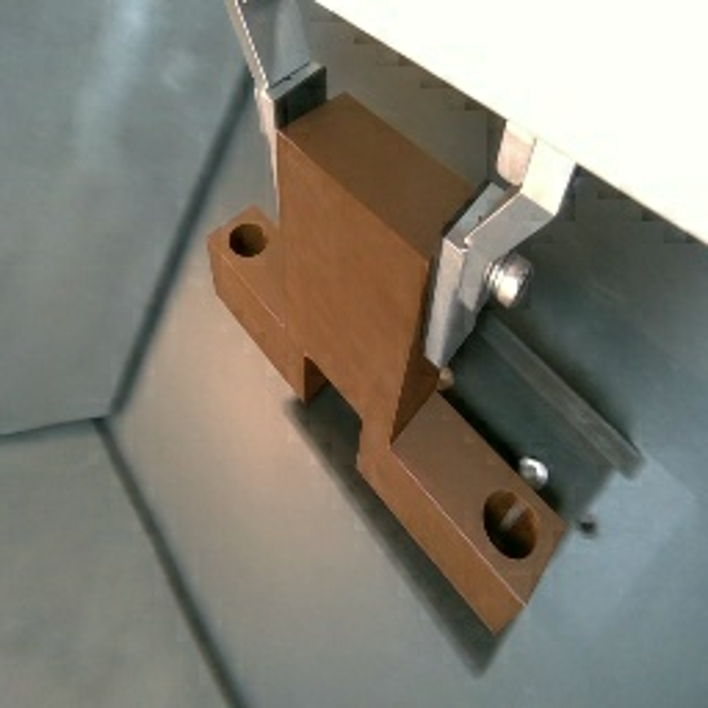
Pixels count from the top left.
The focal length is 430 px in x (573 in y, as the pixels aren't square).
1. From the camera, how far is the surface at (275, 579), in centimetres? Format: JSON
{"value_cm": 25.7}
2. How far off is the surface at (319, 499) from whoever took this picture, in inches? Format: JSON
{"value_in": 9.6}
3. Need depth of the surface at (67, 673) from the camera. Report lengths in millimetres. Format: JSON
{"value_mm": 265}
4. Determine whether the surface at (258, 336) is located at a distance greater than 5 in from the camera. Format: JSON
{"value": true}
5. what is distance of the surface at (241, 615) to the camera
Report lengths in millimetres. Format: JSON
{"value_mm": 269}
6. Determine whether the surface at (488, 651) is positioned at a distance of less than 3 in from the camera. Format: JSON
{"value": false}
